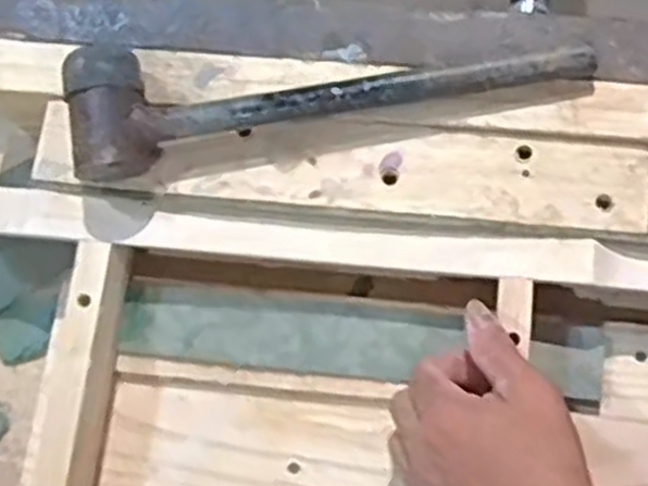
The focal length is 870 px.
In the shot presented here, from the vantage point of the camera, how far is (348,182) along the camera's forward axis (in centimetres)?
55.8

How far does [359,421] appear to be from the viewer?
1.920 feet

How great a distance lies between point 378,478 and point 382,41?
0.934ft

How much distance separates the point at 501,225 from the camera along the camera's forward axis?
0.538 metres

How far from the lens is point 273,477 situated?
58.8cm

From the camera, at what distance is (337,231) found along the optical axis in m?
0.555

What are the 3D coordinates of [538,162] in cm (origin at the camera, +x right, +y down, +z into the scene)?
(13.7, -5.1, 54.3)

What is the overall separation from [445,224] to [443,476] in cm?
15.1

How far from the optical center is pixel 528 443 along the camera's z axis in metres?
0.454

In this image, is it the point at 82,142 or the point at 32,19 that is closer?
the point at 82,142

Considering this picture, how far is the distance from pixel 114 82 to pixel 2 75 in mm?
103

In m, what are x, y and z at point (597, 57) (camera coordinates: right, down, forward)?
(0.178, -0.120, 0.542)

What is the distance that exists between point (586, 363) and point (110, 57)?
0.359 m

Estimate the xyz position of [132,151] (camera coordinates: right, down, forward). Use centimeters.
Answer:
(-11.6, -5.7, 54.4)

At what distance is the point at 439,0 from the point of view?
65.4 cm

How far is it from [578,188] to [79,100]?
1.029 ft

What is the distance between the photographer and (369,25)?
22.51 inches

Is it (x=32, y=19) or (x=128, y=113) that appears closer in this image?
(x=128, y=113)

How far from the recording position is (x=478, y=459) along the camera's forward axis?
46.8cm

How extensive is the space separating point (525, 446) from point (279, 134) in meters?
0.252
